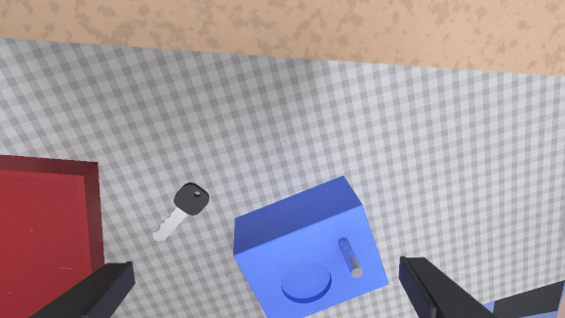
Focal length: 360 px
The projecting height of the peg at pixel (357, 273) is 1.1 in.
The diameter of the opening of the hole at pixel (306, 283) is 1.2 in.
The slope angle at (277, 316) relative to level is 0 degrees.
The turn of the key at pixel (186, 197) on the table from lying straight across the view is 47 degrees.
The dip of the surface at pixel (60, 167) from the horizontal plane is 90 degrees.
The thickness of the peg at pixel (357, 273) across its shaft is 0.2 in.
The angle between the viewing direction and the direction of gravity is 21 degrees.
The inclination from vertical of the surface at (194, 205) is 90 degrees.
